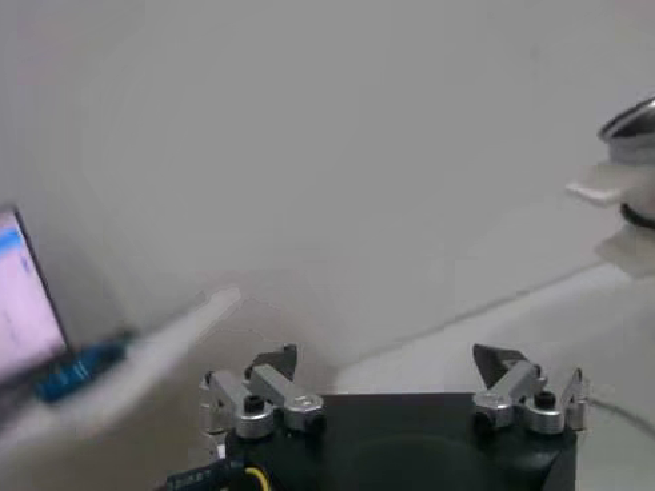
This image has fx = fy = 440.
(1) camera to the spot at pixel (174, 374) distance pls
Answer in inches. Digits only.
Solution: 31.1
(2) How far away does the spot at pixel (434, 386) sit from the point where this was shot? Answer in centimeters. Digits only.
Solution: 53.6
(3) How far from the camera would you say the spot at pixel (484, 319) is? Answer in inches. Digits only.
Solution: 25.1
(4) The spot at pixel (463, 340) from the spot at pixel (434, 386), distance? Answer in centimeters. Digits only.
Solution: 10.3
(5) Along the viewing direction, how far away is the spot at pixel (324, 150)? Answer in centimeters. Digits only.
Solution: 66.5
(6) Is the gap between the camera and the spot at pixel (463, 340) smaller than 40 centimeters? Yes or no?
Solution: no
